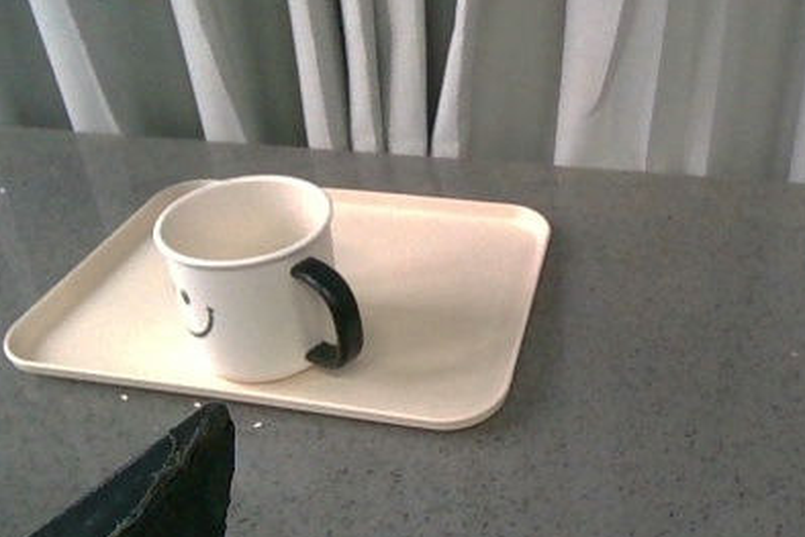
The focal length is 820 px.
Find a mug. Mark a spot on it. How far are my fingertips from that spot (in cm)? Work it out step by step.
Where the fingertips would meet: at (569, 431), depth ≈ 10.0 cm
Mug: at (270, 311), depth ≈ 43.2 cm
Ahead = object depth − fingertip depth = 43.2 − 10.0 = 33.2 cm
Right of the fingertips ≈ -13.3 cm
Down from the fingertips ≈ 1.1 cm
Straight-line distance = √(ahead² + right² + down²) = √(33.2² + (-13.3)² + 1.1²) = 35.8 cm
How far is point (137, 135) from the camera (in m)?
0.775
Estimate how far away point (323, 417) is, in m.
0.443
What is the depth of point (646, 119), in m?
0.647
